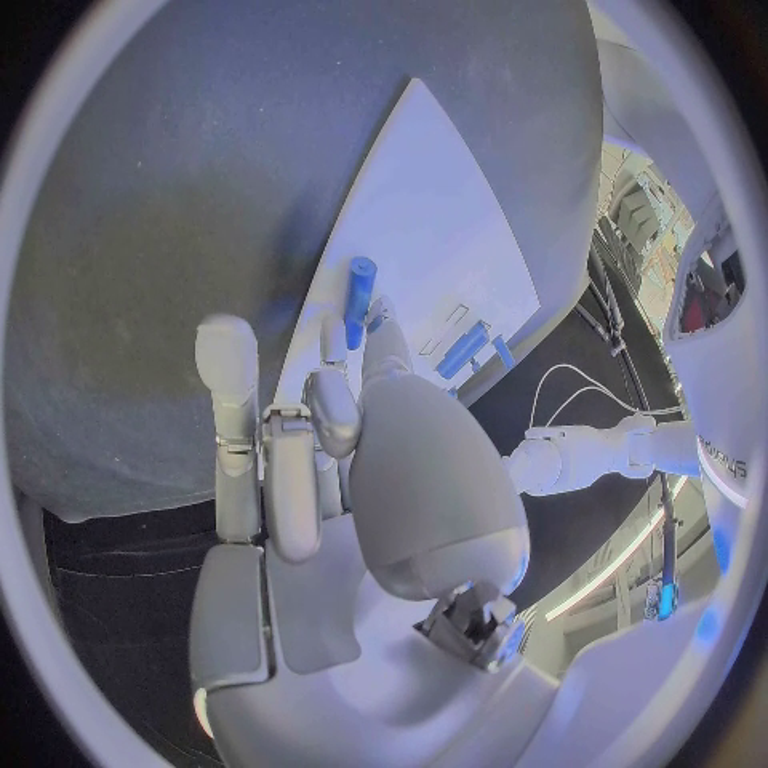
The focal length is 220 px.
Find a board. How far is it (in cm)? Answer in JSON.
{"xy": [434, 192], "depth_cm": 9.3}
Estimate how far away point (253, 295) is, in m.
0.10
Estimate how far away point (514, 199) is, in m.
0.11
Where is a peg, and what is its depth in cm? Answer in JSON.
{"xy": [359, 303], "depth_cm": 11.3}
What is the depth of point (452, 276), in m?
0.15
